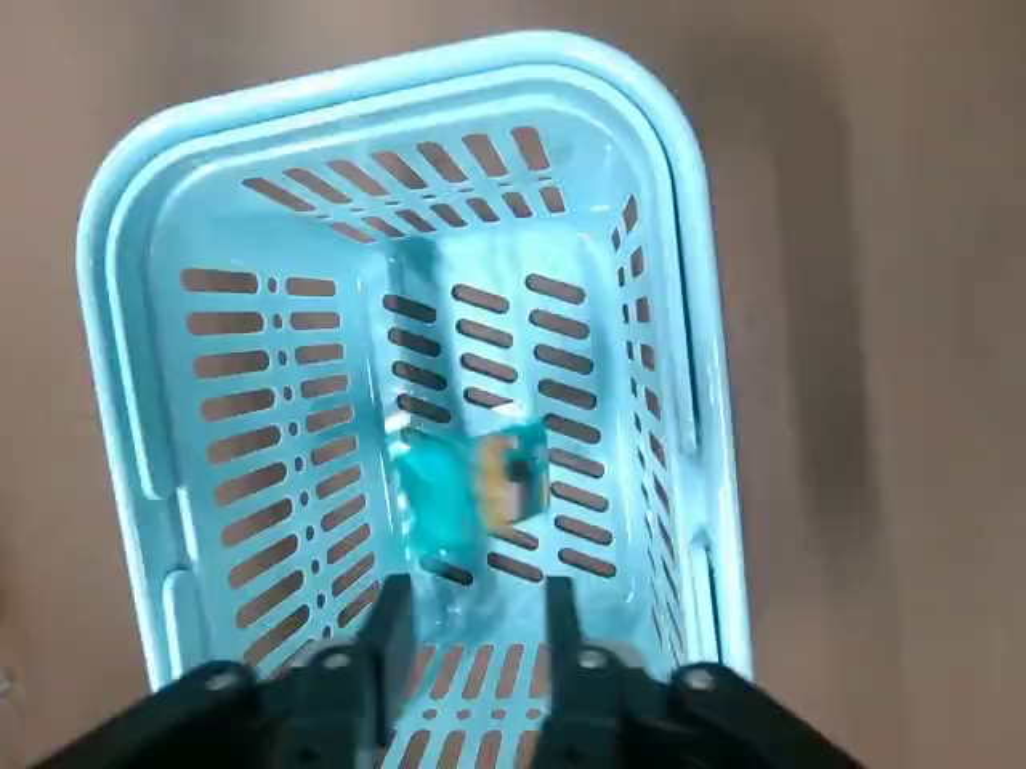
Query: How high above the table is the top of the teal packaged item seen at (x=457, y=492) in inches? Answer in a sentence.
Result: The top of the teal packaged item seen at (x=457, y=492) is 0.9 inches above the table.
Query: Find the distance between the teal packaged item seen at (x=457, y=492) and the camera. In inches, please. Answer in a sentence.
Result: From the viewpoint of this photo, the teal packaged item seen at (x=457, y=492) is 15.4 inches away.
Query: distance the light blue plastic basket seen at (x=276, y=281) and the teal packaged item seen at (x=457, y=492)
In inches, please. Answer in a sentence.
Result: The 3D distance between the light blue plastic basket seen at (x=276, y=281) and the teal packaged item seen at (x=457, y=492) comes to 6.5 inches.
